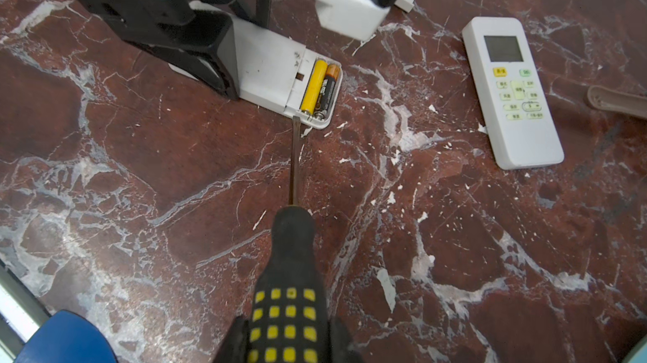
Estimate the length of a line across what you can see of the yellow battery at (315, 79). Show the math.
Physical span ≈ 4.2 cm
Opposite edges: (305, 113), (322, 60)
Span in pixels = √((322 − 305)² + (113 − 60)²) = 56 px
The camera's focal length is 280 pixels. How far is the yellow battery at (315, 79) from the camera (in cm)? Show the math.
Depth = focal length × physical span / span in pixels = 280 × 4.2 / 56 = 21.0 cm
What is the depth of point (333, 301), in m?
0.196
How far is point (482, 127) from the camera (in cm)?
24.9
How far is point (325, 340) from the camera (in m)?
0.071
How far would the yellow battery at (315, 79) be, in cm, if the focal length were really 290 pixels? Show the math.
Depth = focal length × physical span / span in pixels = 290 × 4.2 / 56 = 21.8 cm
